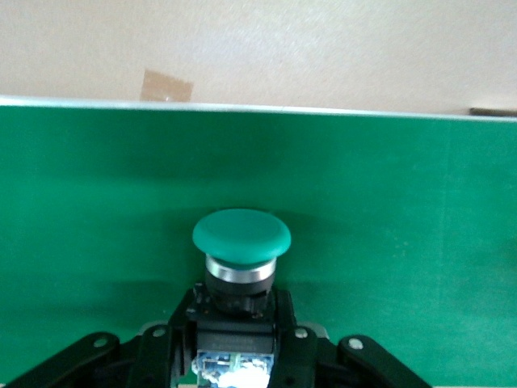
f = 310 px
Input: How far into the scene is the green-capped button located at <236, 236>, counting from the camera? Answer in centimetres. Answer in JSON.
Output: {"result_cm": 12.3}
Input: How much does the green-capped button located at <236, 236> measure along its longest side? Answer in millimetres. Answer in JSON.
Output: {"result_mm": 39}
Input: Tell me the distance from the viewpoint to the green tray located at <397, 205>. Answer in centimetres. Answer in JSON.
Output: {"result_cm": 13.9}
